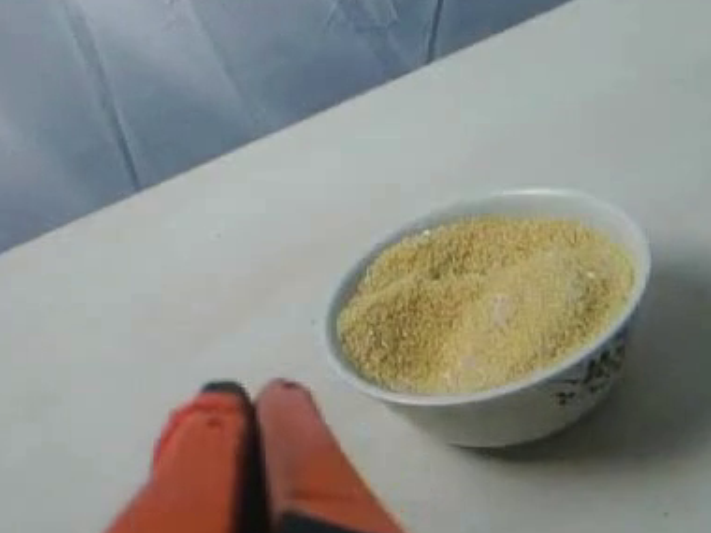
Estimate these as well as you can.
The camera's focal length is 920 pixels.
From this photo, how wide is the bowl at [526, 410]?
about 11.8 centimeters
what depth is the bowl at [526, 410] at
about 31.6 centimeters
